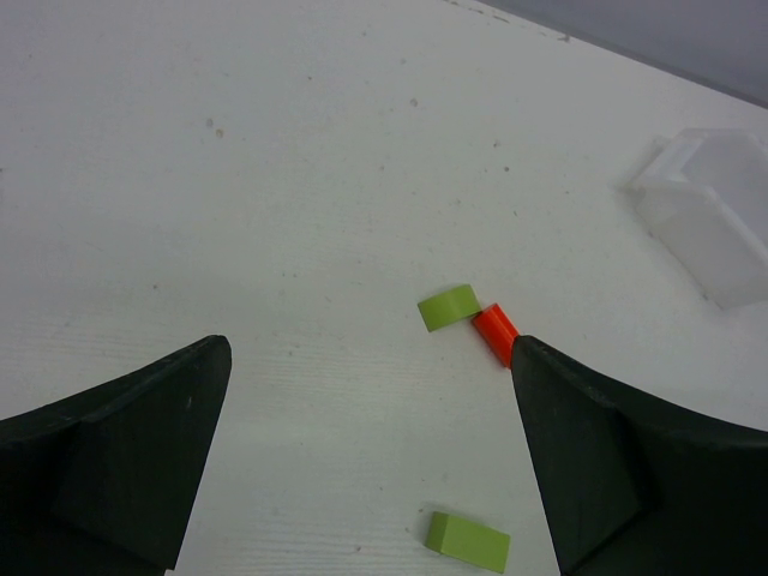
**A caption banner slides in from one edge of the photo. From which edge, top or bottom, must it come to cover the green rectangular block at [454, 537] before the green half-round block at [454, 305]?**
Bottom.

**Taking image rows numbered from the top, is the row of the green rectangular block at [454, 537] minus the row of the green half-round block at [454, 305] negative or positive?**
Positive.

